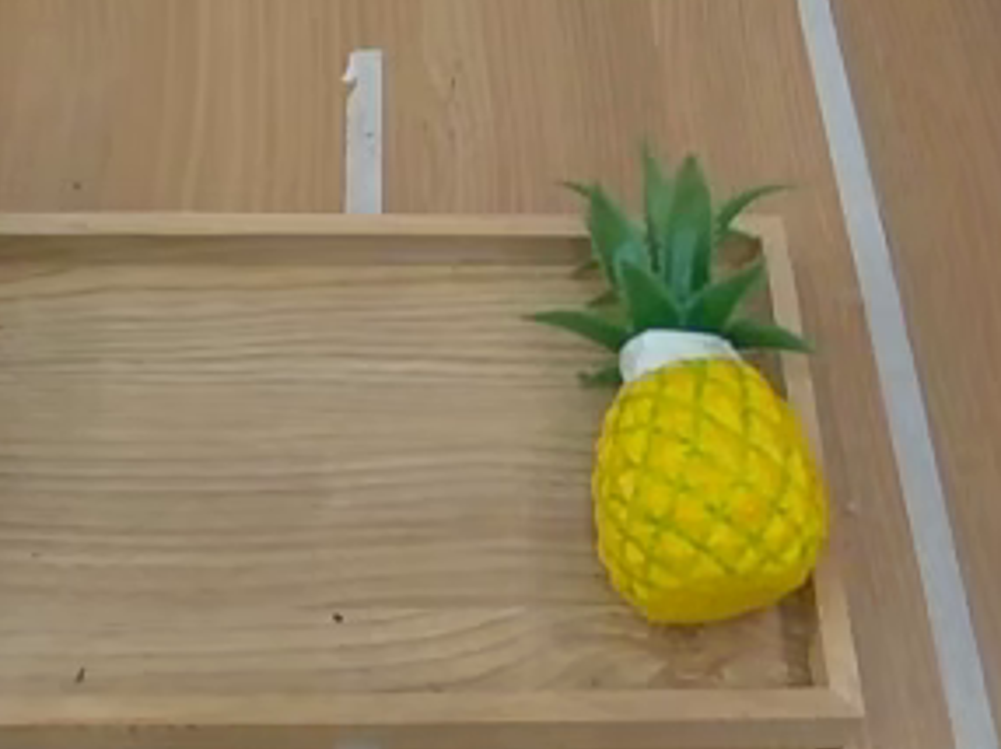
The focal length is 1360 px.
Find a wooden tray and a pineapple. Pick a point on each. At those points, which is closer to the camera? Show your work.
Wooden tray: pixel (225, 481), depth: about 38.3 cm
Pineapple: pixel (708, 481), depth: about 32.4 cm
Compare the depths: 32.4 < 38.3
Closer to the camera: pineapple
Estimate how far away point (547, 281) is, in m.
0.420
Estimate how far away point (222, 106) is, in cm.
46.2
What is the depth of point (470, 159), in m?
0.454
